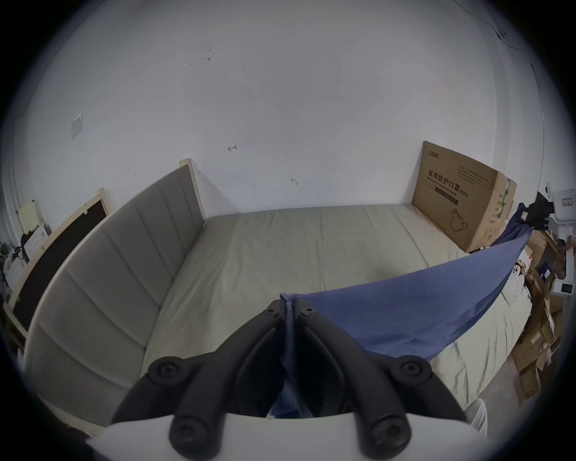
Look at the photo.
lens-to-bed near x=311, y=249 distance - 71.2 centimeters
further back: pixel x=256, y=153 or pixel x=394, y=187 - Pixel x=394, y=187
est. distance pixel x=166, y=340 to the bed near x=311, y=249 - 64.2 centimeters
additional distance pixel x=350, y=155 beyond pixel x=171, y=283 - 32.3 centimeters
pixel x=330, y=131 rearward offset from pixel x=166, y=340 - 43.6 centimeters
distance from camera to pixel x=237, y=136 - 78.7 centimeters
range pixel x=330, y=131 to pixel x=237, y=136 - 49.8 centimeters
